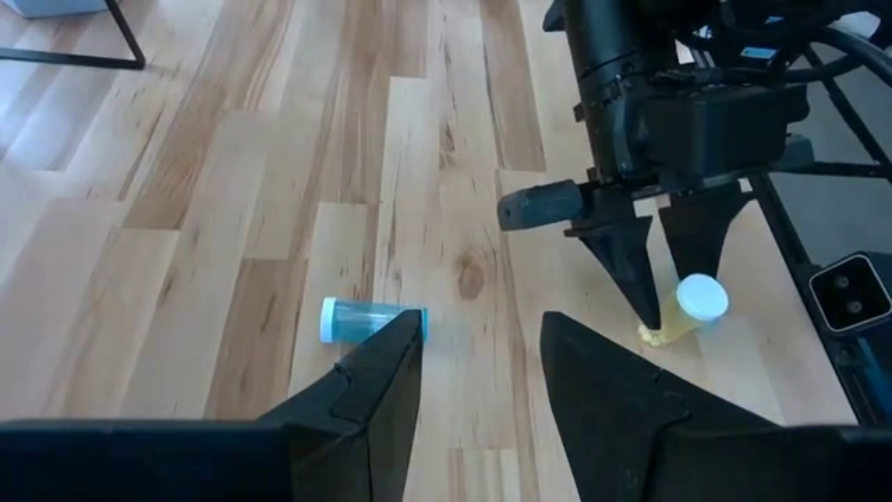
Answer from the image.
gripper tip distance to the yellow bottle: 18.8 cm.
